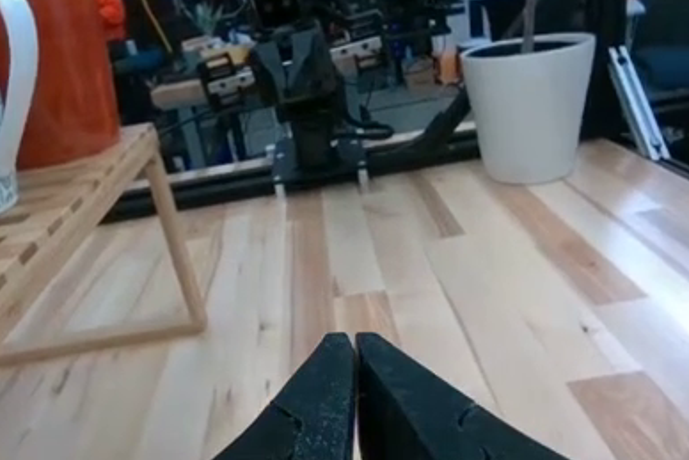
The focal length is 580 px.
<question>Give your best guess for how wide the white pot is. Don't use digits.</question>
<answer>Twelve centimetres</answer>
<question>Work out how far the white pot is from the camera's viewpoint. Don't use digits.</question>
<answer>Sixty-two centimetres</answer>
